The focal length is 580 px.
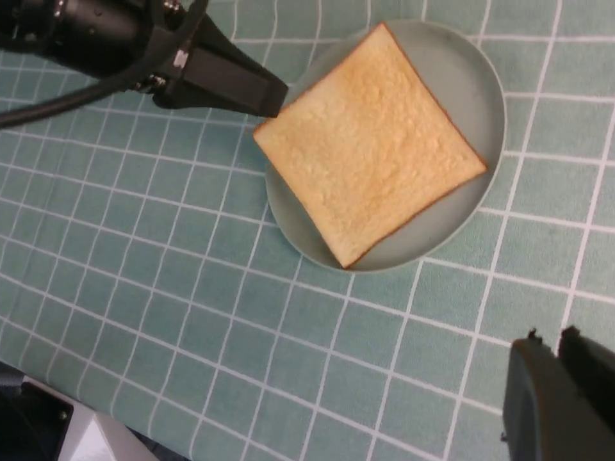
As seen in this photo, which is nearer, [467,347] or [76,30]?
[76,30]

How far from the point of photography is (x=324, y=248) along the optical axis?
0.43 m

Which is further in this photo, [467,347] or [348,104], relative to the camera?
[348,104]

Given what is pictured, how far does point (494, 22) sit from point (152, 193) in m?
0.34

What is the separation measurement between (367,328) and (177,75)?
20.9cm

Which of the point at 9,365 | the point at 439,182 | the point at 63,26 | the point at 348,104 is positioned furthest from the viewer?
the point at 9,365

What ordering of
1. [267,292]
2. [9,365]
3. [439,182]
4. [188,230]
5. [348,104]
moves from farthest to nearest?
[9,365] → [188,230] → [267,292] → [348,104] → [439,182]

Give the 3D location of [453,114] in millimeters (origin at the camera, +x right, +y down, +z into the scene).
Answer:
(102, -81, 406)

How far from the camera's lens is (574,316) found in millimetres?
336

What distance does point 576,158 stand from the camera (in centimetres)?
35.8

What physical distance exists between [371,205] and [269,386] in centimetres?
16.0

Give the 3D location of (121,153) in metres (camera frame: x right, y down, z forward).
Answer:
(-0.190, -0.079, 0.603)

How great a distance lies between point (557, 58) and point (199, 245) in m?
0.32

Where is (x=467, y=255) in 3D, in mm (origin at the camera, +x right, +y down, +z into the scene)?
(105, 16, 379)

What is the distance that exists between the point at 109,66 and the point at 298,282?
0.685 feet

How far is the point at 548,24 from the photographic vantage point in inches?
15.29

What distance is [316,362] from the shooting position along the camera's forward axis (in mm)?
419

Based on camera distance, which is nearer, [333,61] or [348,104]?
[348,104]

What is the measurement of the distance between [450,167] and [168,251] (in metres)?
0.28

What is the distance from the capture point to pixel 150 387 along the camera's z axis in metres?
0.50

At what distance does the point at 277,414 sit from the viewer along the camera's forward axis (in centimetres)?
42.6

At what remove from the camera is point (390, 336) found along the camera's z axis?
394 millimetres

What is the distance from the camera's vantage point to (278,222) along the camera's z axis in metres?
0.44
